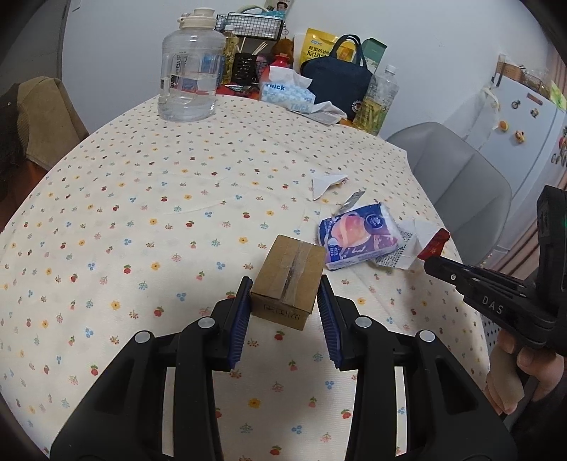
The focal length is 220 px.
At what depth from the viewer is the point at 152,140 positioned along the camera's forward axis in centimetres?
27.1

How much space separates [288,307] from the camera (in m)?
0.101

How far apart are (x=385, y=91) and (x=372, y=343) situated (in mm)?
634

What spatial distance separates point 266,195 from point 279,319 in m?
0.158

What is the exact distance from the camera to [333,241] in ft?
0.628

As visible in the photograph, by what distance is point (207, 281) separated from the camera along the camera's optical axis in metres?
0.157

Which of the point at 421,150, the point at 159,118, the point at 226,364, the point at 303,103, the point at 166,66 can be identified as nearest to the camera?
the point at 226,364

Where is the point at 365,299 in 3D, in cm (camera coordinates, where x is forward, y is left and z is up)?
(18.0, -7.4, -6.6)

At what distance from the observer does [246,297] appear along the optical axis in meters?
0.100

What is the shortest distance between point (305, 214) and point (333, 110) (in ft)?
1.630

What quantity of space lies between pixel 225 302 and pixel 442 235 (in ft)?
0.611

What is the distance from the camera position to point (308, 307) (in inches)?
3.93

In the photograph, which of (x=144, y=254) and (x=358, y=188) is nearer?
(x=144, y=254)

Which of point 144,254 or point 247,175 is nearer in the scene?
point 144,254

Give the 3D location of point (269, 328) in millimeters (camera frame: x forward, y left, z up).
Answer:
(144, 10, -72)

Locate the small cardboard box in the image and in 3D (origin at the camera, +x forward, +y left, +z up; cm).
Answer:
(289, 278), at (11.0, -0.3, -2.7)

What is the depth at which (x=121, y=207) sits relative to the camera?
0.579 ft

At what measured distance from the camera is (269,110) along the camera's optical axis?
45.4cm
